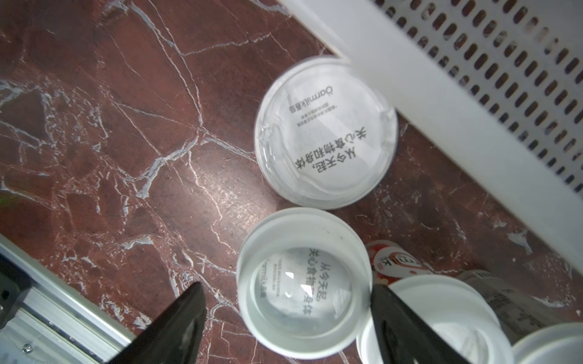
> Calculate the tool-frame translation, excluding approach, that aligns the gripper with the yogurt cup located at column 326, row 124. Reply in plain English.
Shift 2.0cm to the right and 6.4cm up.
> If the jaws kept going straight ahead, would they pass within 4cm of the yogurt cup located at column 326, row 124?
no
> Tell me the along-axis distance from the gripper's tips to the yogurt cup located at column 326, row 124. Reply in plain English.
Close to 4.3cm.
